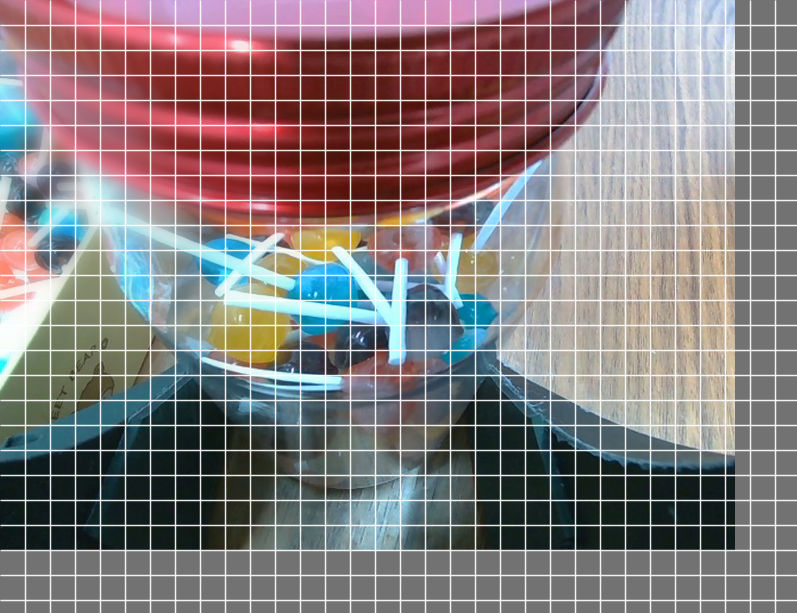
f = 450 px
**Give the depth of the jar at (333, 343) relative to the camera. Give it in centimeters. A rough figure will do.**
It's 7 centimetres away.

